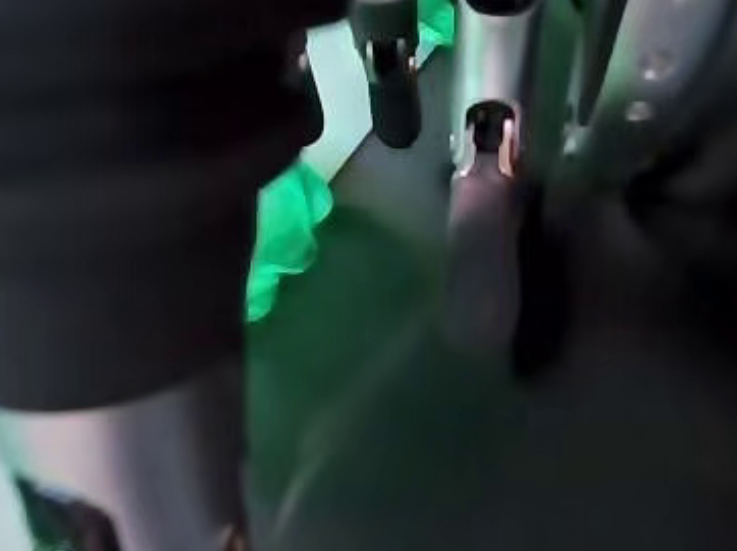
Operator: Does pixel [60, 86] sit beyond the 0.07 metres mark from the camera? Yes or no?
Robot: No.
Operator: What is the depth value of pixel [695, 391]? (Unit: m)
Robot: The camera is 0.093 metres from pixel [695, 391].
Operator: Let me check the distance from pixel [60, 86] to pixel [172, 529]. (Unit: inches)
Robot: It comes to 2.0 inches.
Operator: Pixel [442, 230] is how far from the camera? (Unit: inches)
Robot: Pixel [442, 230] sits about 5.8 inches away.
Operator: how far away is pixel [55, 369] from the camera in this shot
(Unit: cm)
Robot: About 6.3 centimetres from the camera.
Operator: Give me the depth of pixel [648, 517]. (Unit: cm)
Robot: Pixel [648, 517] sits about 8.8 centimetres away.
